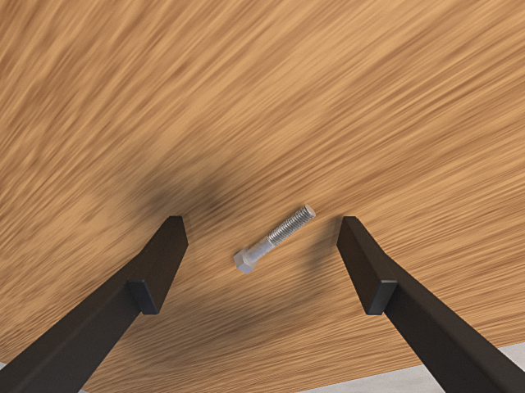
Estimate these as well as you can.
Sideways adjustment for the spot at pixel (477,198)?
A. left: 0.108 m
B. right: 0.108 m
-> B
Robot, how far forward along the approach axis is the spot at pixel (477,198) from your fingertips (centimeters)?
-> 0.5 cm.
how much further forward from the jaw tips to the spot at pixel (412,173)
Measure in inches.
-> 0.2 in.
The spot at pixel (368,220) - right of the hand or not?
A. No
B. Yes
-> B
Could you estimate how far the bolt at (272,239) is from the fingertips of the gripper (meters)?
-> 0.007 m.
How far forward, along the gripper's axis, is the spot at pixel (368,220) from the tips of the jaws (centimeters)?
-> 0.7 cm.
